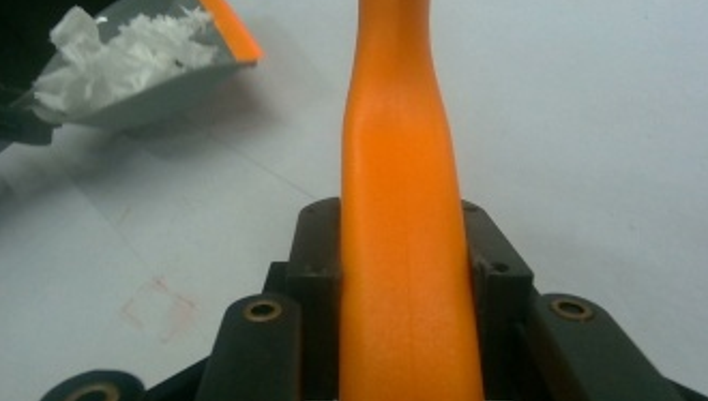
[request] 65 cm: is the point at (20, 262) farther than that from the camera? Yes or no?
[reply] No
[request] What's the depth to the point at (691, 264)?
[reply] 17.8 cm
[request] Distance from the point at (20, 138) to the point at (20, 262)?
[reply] 8.5 cm
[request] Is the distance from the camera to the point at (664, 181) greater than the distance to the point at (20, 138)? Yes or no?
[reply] No
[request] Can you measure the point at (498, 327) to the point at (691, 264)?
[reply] 14.5 cm
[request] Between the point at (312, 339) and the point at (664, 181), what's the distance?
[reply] 19.3 cm
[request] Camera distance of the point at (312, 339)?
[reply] 7.8 cm
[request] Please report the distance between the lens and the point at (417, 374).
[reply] 7.1 cm
